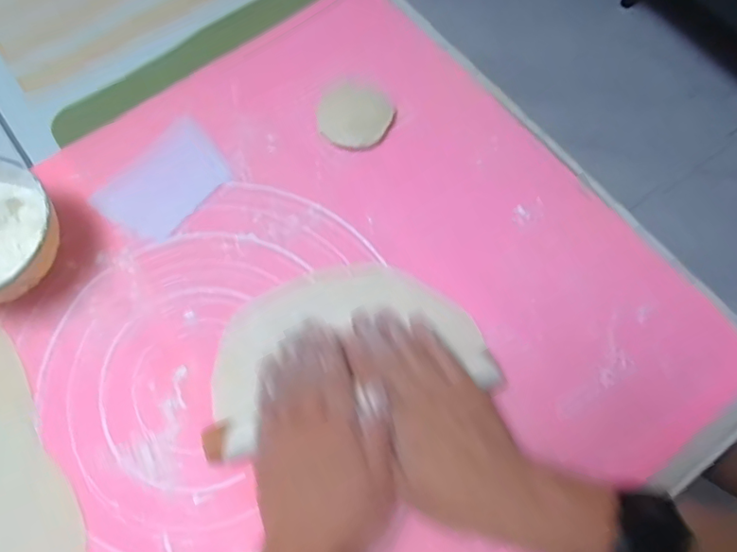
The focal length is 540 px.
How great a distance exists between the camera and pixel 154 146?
0.48m

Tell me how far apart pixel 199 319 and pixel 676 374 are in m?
0.37

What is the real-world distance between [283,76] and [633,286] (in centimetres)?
35.9

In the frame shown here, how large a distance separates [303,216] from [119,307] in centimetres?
16.8

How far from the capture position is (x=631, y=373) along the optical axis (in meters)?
0.42

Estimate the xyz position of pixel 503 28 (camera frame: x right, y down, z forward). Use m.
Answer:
(0.288, -0.529, 1.170)

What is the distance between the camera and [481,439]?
34.7 cm

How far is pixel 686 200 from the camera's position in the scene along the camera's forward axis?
107.2 centimetres

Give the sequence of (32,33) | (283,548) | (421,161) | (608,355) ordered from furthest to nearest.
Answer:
(32,33) → (421,161) → (608,355) → (283,548)

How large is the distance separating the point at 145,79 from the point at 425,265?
322 mm

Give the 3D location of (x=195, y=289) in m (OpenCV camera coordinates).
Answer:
(-0.142, 0.011, 0.436)

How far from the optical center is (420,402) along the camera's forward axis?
1.202ft

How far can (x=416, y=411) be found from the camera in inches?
14.29

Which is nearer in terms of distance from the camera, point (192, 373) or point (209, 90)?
point (192, 373)

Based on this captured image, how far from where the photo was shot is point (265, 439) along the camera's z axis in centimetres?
35.6

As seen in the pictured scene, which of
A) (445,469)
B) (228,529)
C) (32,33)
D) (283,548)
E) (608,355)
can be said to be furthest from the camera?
(32,33)

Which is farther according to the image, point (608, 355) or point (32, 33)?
point (32, 33)

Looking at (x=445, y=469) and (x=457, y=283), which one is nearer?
(x=445, y=469)

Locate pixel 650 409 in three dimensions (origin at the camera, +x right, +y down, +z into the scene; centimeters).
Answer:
(21.2, 10.1, 41.9)

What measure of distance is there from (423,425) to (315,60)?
1.152ft

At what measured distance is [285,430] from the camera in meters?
0.35

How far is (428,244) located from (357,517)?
0.22m

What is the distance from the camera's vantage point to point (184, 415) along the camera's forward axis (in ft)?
1.31
